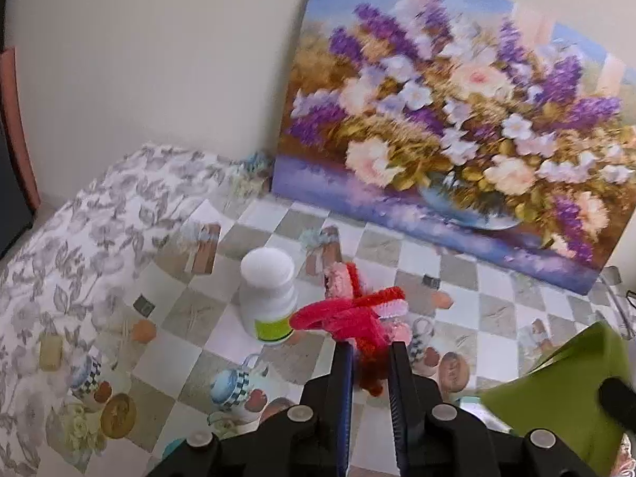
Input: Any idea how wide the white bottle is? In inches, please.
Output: ~2.1 inches
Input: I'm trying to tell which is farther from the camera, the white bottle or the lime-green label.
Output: the lime-green label
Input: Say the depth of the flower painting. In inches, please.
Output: ~15.9 inches
